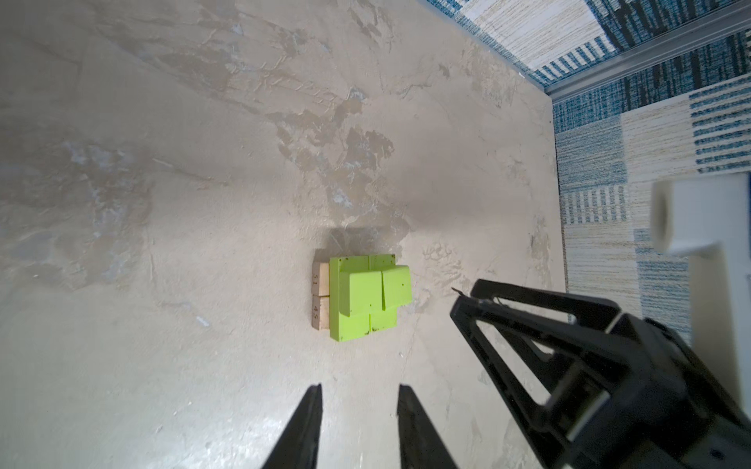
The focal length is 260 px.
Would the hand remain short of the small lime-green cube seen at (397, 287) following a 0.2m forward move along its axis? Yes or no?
no

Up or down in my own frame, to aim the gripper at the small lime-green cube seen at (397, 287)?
Go down.

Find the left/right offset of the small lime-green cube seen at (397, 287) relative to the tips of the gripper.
Maybe 3.2cm to the right.

